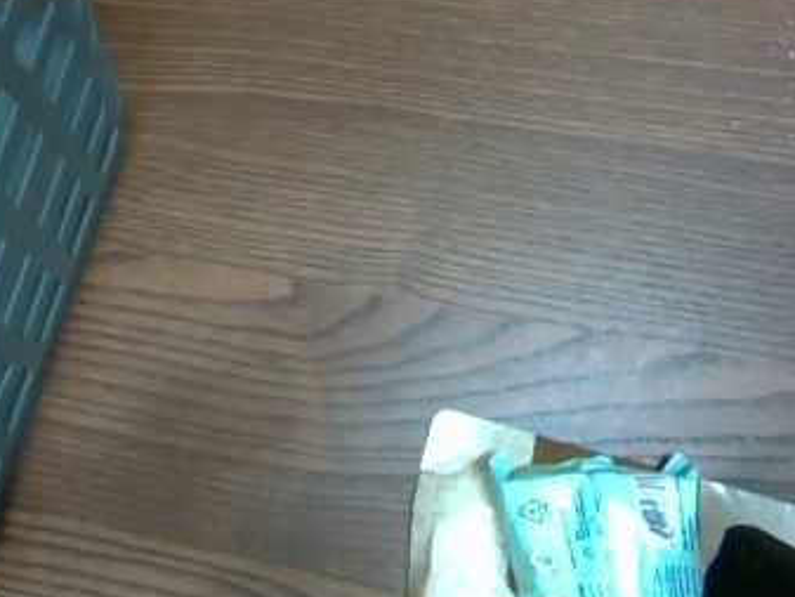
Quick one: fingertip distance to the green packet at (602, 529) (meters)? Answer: 0.223
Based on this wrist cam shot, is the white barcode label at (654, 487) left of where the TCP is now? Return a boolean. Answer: False
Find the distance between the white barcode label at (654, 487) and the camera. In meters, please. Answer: 0.293
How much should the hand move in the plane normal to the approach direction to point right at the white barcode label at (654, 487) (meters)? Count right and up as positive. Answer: (0.132, -0.122)
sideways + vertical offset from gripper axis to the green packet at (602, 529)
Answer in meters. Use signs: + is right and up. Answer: (0.109, -0.130)
